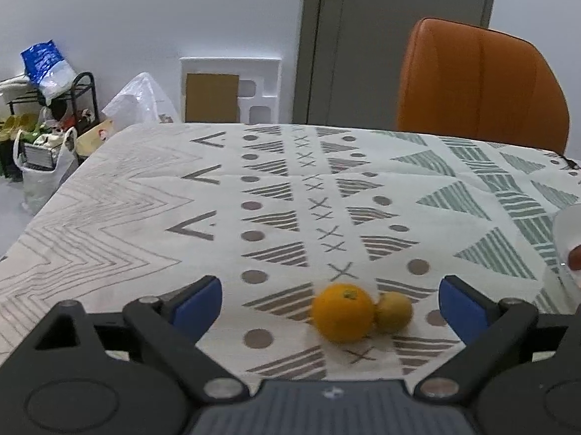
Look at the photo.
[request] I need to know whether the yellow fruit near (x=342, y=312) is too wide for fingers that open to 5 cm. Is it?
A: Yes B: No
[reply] B
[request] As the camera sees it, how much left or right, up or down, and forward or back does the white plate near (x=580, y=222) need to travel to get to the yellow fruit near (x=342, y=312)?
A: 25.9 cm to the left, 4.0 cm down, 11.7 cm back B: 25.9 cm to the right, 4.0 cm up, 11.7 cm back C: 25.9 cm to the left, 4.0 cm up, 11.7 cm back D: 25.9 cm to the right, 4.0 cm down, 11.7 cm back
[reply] A
